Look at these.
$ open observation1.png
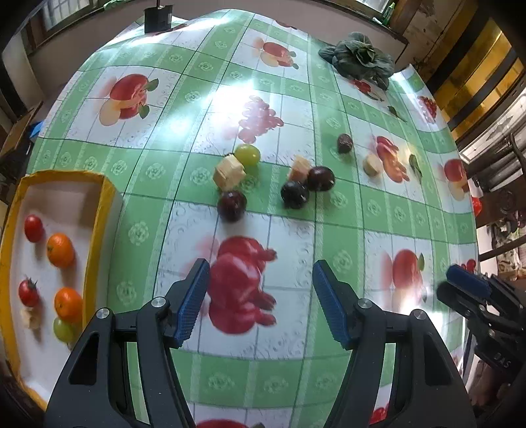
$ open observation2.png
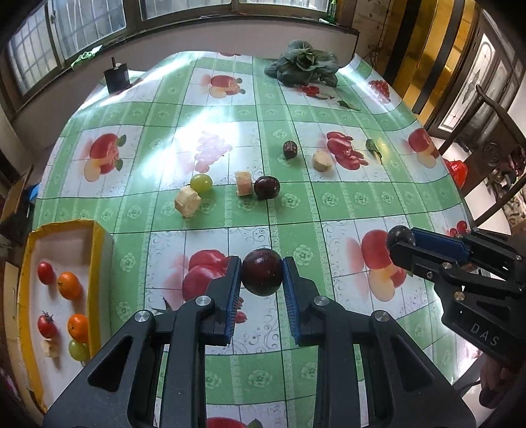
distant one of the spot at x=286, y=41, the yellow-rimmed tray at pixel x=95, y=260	spot at x=286, y=41
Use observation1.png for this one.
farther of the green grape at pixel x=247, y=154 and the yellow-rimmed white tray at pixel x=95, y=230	green grape
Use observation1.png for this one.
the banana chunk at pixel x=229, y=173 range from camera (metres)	0.173
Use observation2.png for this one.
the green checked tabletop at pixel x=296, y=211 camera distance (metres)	0.240
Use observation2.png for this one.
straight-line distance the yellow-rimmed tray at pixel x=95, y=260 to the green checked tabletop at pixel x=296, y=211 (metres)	0.239
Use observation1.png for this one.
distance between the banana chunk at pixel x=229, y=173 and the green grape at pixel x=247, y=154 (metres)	0.033
